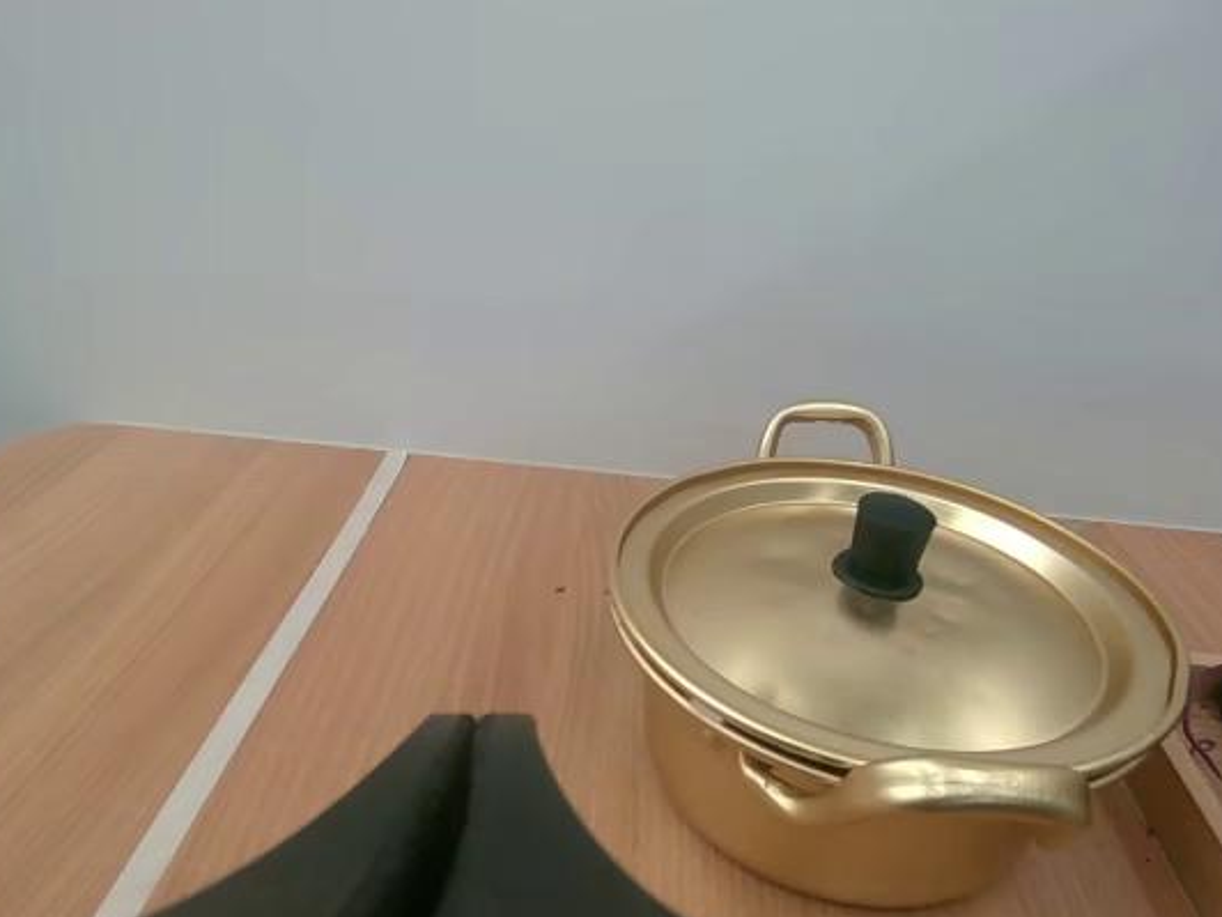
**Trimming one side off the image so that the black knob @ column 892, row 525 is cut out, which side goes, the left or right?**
Right.

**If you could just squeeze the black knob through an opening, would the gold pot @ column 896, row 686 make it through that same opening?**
No.

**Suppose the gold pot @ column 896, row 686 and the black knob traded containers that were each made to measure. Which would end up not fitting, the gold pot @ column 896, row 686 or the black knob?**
The gold pot.

